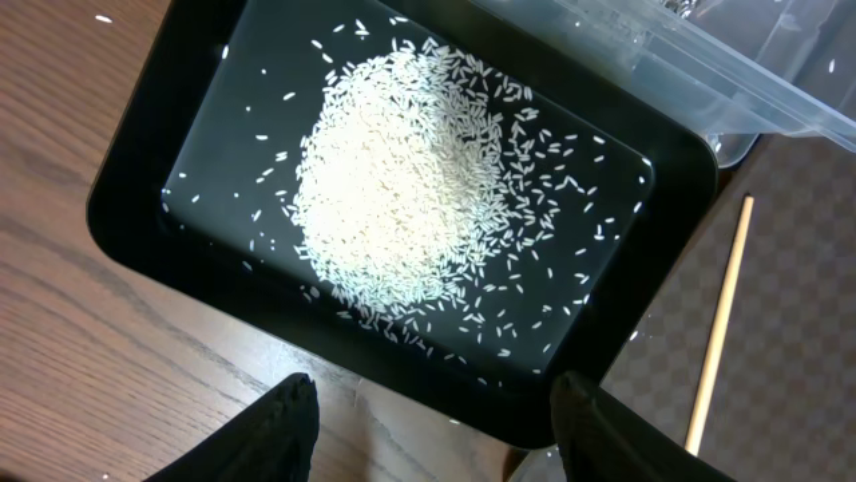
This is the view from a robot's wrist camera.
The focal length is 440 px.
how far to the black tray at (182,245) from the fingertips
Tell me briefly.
8.3 inches from the fingertips.
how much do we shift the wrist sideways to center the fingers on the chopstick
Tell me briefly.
Just about 7.4 inches right.
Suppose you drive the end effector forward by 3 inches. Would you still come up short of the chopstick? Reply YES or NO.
YES
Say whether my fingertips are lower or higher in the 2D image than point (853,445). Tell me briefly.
In the 2D image, the fingertips appear higher than point (853,445).
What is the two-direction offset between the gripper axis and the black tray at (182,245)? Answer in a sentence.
It's 5.6 inches left and 1.5 inches down in the gripper's frame.
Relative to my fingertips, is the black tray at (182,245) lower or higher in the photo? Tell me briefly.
The black tray at (182,245) is higher in the photo.
